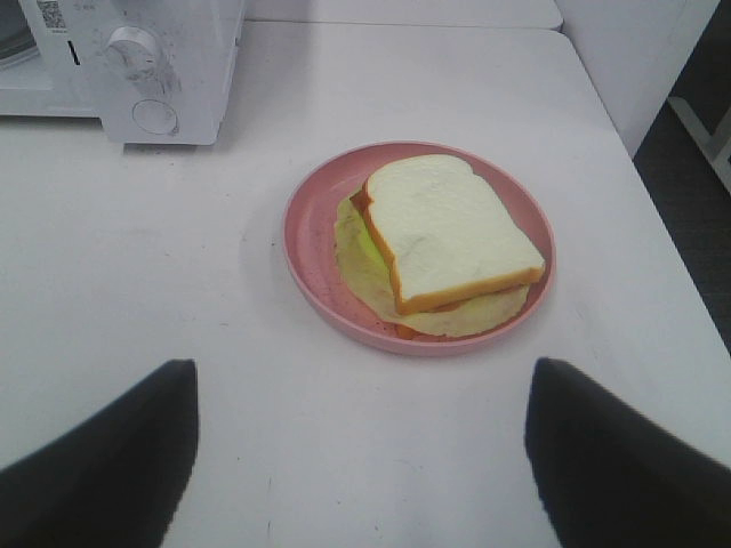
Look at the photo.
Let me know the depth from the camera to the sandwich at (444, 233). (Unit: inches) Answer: approximately 16.1 in
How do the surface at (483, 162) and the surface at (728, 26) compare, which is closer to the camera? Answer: the surface at (483, 162)
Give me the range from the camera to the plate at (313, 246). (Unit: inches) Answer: approximately 17.9 in
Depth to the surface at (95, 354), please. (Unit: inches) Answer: approximately 15.5 in
